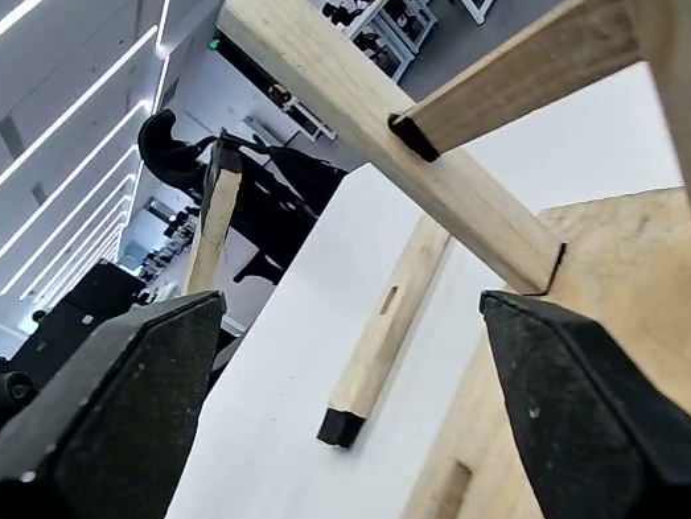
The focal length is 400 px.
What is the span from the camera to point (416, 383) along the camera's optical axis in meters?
0.295

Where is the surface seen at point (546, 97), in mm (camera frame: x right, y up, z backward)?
(72, 58, -145)

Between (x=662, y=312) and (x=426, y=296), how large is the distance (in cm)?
19.8

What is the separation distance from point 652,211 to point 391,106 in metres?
0.140

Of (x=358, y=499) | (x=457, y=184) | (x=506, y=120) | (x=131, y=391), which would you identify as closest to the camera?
(x=131, y=391)

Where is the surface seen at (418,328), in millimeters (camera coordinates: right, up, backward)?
(61, -58, -334)

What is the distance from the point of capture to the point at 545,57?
0.135 meters

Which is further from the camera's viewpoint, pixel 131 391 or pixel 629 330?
pixel 629 330

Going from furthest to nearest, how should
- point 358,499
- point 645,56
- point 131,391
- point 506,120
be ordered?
point 358,499
point 506,120
point 645,56
point 131,391

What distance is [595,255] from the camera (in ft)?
0.680

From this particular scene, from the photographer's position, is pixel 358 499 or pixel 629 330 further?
pixel 358 499

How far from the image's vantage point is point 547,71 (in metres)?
0.138

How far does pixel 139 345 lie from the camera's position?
2.60 inches

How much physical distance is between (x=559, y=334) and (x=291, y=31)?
0.188 metres

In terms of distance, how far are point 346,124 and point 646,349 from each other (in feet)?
0.549

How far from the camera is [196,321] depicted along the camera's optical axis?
8.6 cm

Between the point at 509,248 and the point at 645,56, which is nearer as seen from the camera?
the point at 645,56

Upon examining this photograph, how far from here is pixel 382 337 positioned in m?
0.329

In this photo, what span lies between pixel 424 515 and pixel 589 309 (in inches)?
5.14

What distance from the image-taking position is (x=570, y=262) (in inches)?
8.53

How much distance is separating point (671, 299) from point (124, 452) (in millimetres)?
200

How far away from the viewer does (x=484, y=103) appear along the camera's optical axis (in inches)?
6.44

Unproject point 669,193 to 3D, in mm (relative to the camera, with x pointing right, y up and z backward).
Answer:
(159, 32, -196)
